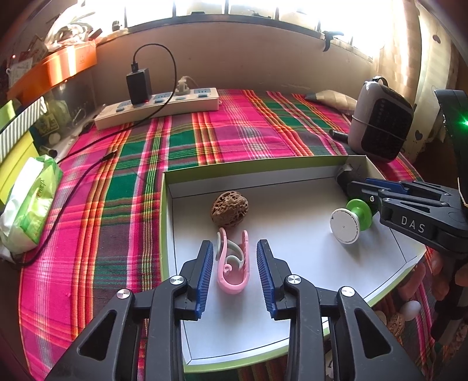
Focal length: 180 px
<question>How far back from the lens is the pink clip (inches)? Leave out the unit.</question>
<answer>4.7</answer>
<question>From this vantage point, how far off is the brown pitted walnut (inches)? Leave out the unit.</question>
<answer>5.2</answer>
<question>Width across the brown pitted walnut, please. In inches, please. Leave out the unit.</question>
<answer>1.2</answer>
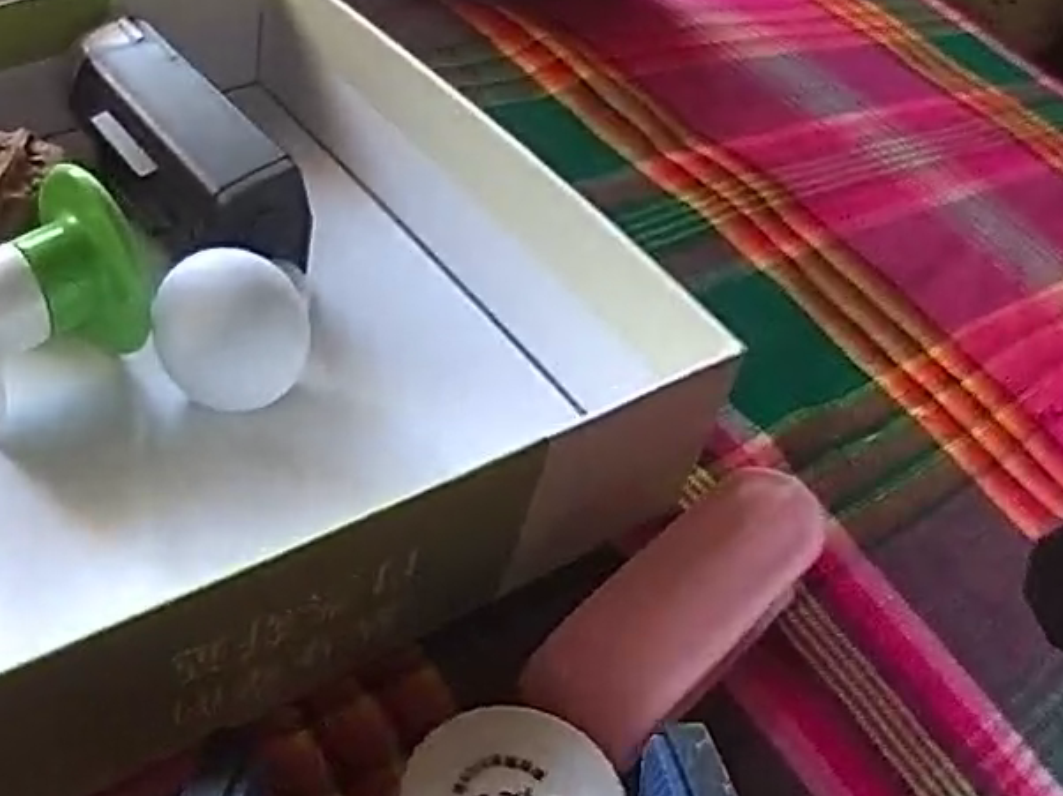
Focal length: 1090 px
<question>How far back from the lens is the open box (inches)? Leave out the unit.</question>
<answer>5.0</answer>
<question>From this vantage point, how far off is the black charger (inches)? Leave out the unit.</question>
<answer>7.0</answer>
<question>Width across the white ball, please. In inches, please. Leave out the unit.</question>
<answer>1.0</answer>
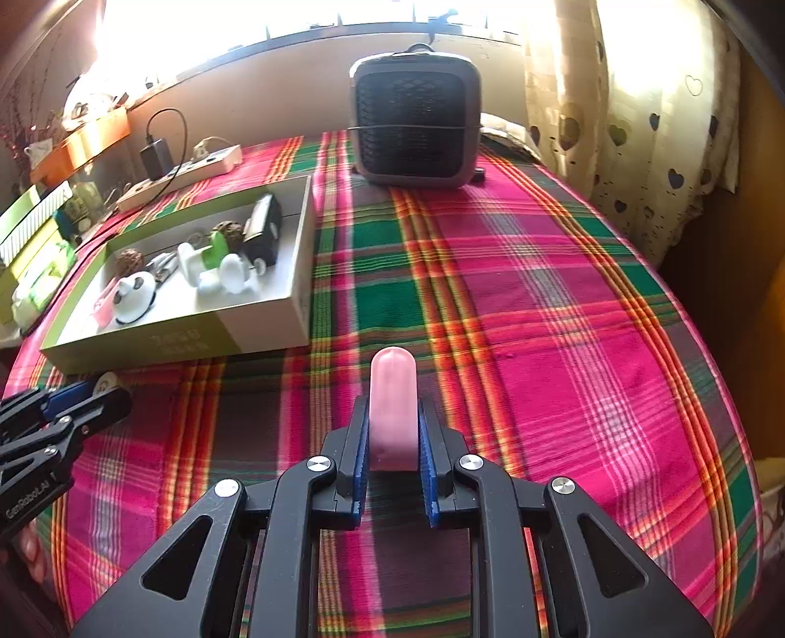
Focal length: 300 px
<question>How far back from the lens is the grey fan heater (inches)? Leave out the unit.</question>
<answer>8.2</answer>
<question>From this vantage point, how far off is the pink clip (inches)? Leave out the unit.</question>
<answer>4.2</answer>
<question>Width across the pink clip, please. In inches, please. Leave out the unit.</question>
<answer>0.7</answer>
